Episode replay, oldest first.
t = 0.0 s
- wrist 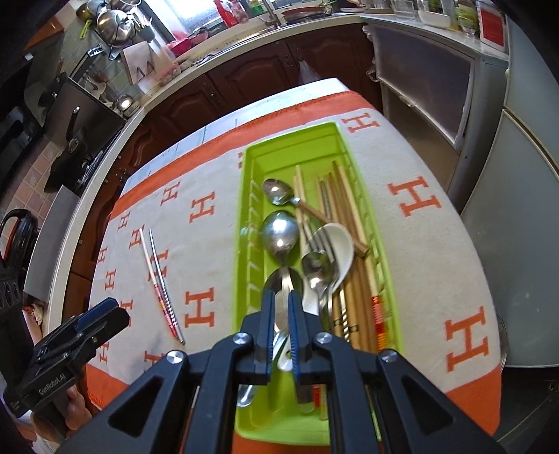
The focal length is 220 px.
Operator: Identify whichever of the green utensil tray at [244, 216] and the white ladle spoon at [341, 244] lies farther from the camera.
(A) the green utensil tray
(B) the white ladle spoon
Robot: (A) the green utensil tray
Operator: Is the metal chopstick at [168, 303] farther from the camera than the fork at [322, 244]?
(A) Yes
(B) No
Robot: (A) Yes
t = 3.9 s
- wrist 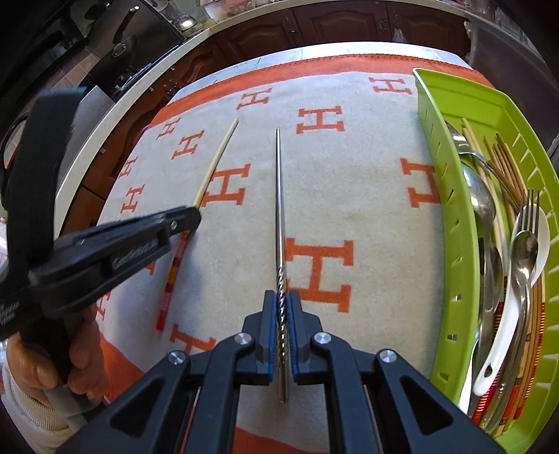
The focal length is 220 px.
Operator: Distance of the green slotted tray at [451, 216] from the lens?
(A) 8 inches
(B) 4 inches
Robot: (B) 4 inches
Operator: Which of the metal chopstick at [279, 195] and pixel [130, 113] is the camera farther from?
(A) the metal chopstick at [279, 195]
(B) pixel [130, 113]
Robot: (B) pixel [130, 113]
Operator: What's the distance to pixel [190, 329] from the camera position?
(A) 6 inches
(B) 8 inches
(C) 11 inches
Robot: (A) 6 inches
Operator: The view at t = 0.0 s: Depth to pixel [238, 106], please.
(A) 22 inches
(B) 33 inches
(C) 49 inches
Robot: (B) 33 inches
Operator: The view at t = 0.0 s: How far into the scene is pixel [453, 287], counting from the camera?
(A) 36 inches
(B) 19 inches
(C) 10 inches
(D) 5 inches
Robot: (D) 5 inches
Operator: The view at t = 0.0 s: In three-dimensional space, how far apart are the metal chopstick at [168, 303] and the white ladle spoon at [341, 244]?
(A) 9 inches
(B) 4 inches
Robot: (A) 9 inches
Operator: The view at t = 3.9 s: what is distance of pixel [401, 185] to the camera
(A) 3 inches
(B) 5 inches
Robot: (B) 5 inches
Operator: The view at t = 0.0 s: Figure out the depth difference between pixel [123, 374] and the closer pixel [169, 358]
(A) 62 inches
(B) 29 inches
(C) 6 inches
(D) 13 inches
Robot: (C) 6 inches
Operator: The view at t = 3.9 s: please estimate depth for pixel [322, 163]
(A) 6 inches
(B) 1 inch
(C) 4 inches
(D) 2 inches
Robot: (A) 6 inches
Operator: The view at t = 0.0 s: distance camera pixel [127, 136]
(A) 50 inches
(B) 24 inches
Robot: (B) 24 inches
